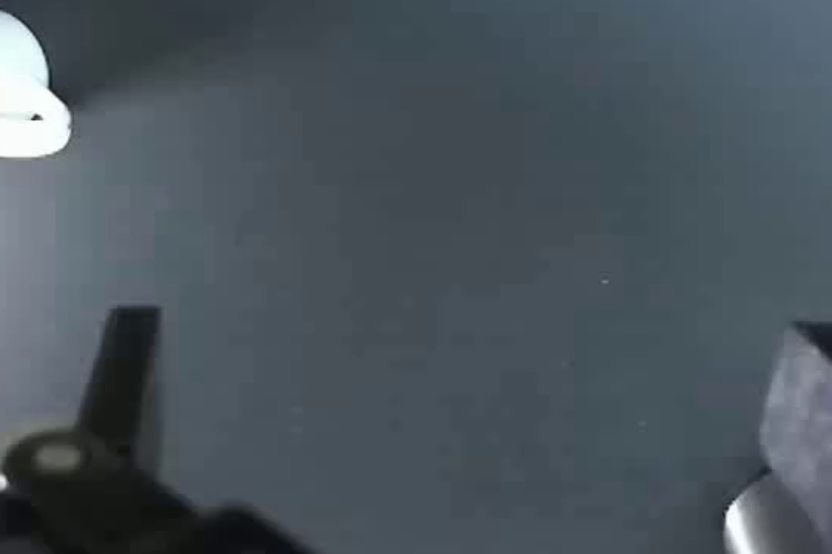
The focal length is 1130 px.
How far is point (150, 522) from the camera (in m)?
0.101
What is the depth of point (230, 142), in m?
0.604
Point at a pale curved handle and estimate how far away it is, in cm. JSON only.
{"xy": [30, 131], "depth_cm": 55.0}
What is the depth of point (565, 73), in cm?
54.9
